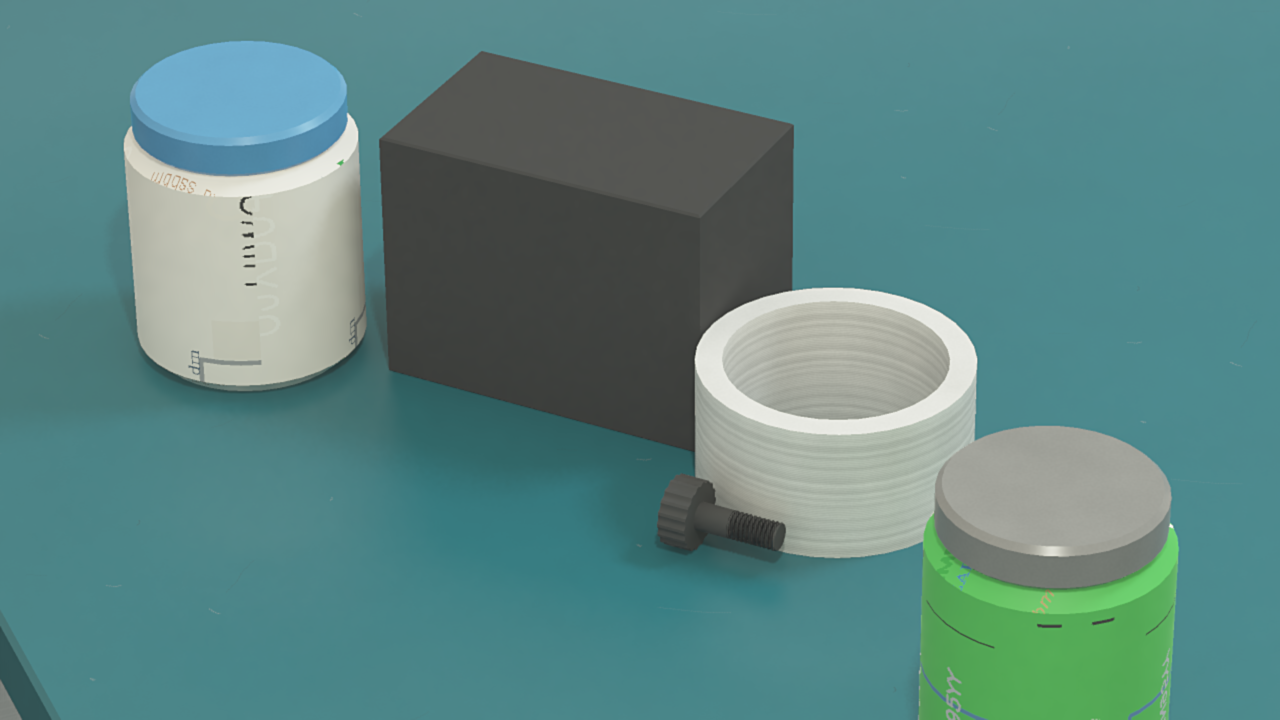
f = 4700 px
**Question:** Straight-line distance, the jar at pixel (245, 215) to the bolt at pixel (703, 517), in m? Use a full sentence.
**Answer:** The estimated distance from the bolt at pixel (703, 517) to the jar at pixel (245, 215) is 0.19 meters.

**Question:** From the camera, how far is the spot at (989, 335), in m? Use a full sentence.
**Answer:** The z-distance from the camera to the spot at (989, 335) is 1.67 meters.

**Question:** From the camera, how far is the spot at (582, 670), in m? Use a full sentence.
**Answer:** The distance from the camera to the spot at (582, 670) comes out to 1.50 meters.

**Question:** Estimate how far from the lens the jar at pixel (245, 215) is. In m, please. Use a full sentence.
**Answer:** Measured from the camera, the jar at pixel (245, 215) is 1.60 meters away.

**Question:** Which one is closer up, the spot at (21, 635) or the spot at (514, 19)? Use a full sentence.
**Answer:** Looking at the spot at (21, 635) and the spot at (514, 19), the camera sits closer to the spot at (21, 635).

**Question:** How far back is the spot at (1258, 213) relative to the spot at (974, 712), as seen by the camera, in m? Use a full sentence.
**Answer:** The extra depth of the spot at (1258, 213) over the spot at (974, 712) is 0.36 meters.

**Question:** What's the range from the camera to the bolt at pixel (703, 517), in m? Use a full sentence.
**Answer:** From where the picture was taken, the bolt at pixel (703, 517) is about 1.54 meters away.

